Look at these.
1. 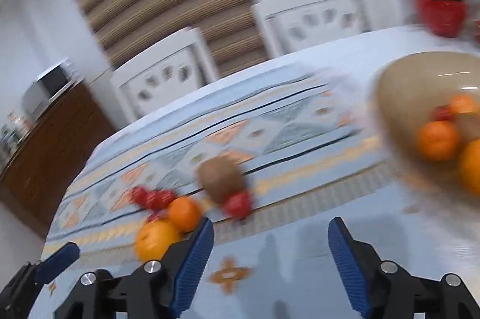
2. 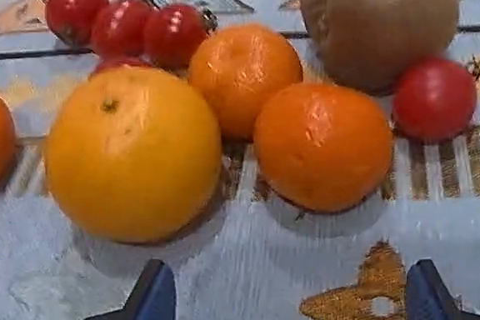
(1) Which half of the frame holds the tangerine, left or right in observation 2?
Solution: Right
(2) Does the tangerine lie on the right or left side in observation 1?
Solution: Right
